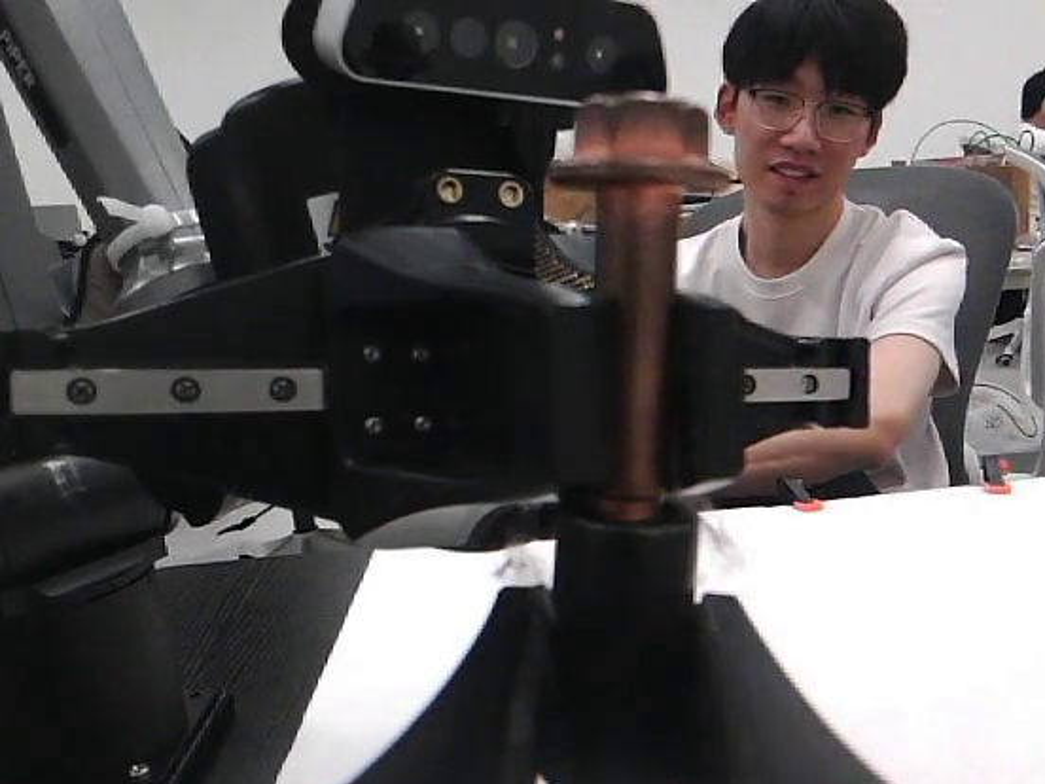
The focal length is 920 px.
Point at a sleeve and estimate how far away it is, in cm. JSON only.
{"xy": [919, 298], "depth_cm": 87.8}
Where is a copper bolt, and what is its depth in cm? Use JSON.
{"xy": [640, 142], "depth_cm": 9.7}
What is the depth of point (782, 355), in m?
0.172
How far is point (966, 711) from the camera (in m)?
0.436
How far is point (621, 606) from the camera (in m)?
0.101
